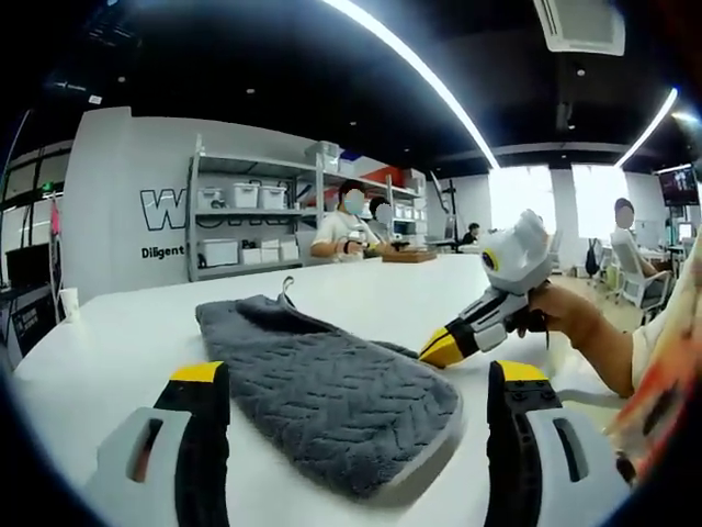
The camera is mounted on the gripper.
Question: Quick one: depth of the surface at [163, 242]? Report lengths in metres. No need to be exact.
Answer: 1.89 metres

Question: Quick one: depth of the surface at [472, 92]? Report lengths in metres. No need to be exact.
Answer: 2.28 metres

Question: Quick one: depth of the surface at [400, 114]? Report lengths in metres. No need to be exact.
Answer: 2.94 metres

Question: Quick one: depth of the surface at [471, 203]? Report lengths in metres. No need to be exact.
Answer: 5.62 metres

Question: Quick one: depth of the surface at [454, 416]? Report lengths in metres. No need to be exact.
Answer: 0.13 metres

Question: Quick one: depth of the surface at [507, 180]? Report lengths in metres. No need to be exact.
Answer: 4.86 metres

